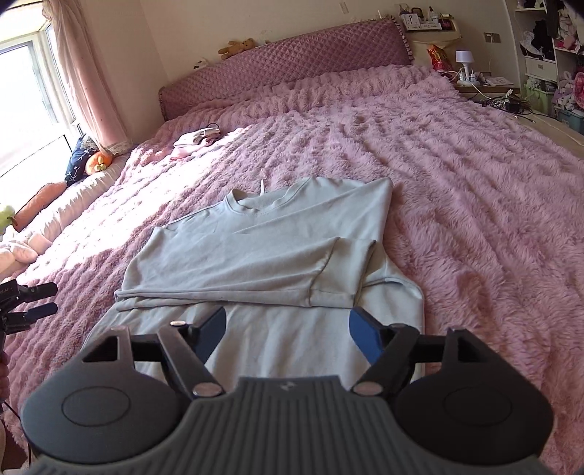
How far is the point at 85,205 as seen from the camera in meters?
1.185

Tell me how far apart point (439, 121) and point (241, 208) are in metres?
0.628

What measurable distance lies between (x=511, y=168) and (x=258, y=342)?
0.490m

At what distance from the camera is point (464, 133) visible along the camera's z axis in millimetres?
532

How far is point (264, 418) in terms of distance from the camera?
4.9 cm

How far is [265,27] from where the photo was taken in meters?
1.670

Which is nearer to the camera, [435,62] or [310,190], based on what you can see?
[310,190]

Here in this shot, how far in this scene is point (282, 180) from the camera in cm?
59.5

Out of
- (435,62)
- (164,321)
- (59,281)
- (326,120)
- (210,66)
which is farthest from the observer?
(210,66)

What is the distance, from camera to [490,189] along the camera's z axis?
1.115ft

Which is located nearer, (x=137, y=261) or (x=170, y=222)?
(x=137, y=261)

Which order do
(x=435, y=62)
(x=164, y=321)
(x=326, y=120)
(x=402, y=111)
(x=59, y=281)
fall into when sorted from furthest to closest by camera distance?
(x=435, y=62) > (x=326, y=120) > (x=402, y=111) > (x=59, y=281) > (x=164, y=321)

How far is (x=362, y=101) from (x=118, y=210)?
4.075 feet

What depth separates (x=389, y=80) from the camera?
1.219 meters

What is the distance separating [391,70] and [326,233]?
1.431 m

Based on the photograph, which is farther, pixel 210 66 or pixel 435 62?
pixel 210 66

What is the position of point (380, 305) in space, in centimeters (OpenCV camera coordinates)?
(9.4, 6.1, 26.3)

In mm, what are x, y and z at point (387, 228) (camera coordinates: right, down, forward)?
(135, -24, 354)

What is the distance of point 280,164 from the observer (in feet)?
2.222

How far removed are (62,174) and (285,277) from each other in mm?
2130

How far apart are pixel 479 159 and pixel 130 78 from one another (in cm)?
228.5

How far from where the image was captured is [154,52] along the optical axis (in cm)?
180.4

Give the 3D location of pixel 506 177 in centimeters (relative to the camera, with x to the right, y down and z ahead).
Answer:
(37.2, -11.7, 34.3)
